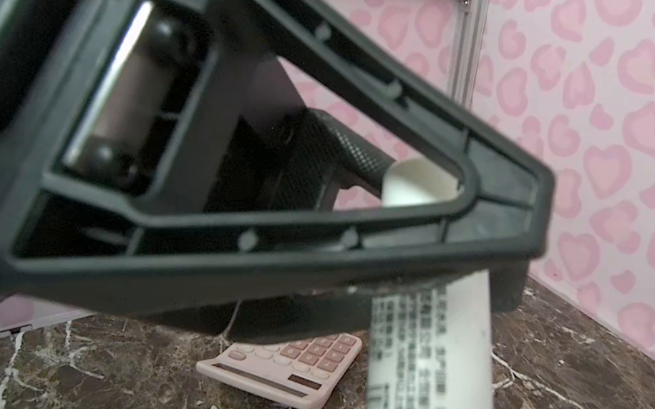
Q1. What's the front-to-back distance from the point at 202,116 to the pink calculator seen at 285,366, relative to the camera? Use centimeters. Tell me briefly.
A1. The pink calculator seen at 285,366 is farther by 41.0 centimeters.

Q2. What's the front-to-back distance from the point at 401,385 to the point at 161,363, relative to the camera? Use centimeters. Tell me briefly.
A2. The point at 161,363 is farther by 45.6 centimeters.

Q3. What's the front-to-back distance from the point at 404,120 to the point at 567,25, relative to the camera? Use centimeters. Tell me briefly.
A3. The point at 567,25 is farther by 56.5 centimeters.

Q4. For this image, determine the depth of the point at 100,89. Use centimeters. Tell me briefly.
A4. Depth: 8.2 centimeters.

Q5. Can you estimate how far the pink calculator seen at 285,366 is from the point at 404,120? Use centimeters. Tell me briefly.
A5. About 45.0 centimeters.

